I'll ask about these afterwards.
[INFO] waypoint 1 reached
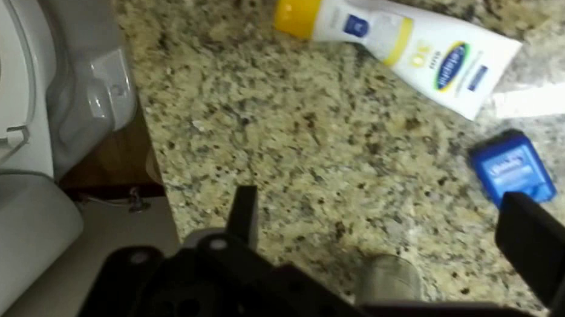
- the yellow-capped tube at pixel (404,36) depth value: 28.1 centimetres
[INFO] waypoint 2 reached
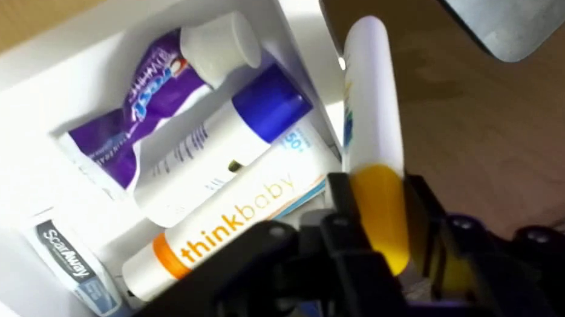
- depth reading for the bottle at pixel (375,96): 19.4 centimetres
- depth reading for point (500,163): 33.1 centimetres
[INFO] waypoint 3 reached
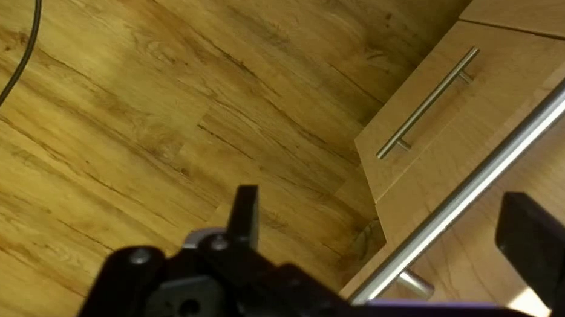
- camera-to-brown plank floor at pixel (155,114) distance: 103.3 centimetres
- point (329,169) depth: 105.9 centimetres
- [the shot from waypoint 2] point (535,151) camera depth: 32.4 centimetres
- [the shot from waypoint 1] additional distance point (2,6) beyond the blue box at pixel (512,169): 60.3 centimetres
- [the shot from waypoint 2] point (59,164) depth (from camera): 27.9 centimetres
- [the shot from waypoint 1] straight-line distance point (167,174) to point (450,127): 25.0 centimetres
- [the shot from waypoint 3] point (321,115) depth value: 100.7 centimetres
